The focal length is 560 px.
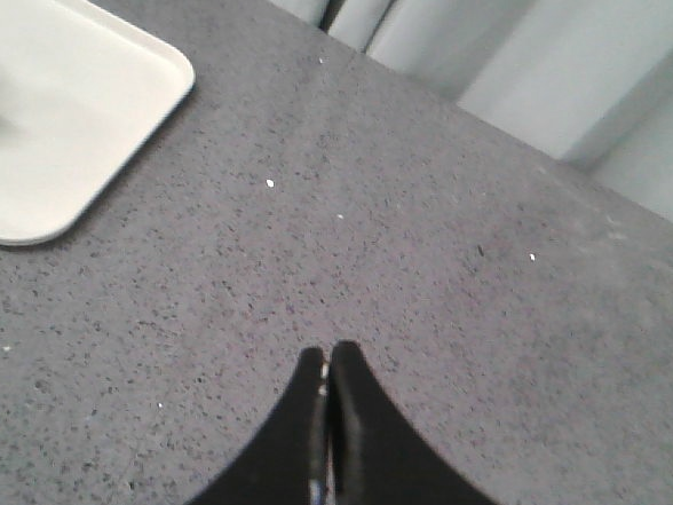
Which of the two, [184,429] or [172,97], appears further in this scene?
[172,97]

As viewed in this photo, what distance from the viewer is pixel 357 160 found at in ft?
1.541

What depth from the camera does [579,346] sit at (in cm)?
44.1

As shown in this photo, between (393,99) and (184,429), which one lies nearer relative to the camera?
(184,429)

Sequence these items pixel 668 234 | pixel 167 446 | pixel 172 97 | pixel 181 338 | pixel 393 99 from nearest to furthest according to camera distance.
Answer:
pixel 167 446 → pixel 181 338 → pixel 172 97 → pixel 393 99 → pixel 668 234

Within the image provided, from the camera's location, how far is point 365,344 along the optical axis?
0.362 m

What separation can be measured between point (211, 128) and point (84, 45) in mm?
113

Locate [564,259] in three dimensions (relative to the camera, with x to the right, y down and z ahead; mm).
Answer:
(200, 6, 501)

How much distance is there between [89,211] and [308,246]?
14.2 cm

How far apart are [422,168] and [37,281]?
1.051 feet

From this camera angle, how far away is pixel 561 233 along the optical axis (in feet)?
1.715

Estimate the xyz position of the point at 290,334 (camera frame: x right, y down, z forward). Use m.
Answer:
(-0.028, 0.050, 0.344)

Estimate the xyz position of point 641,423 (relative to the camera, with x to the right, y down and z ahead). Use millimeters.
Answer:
(219, 122, 417)

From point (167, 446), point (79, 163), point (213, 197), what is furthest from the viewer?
point (213, 197)

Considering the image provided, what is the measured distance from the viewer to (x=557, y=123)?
0.580m

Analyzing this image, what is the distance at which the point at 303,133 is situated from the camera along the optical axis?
0.463 meters

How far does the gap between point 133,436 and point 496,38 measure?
0.489 meters

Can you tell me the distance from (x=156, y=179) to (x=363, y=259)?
0.502ft

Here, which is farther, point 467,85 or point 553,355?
point 467,85

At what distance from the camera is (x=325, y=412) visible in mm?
88

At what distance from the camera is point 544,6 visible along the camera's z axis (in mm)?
525

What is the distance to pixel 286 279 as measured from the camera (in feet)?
1.205

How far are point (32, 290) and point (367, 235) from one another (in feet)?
0.738
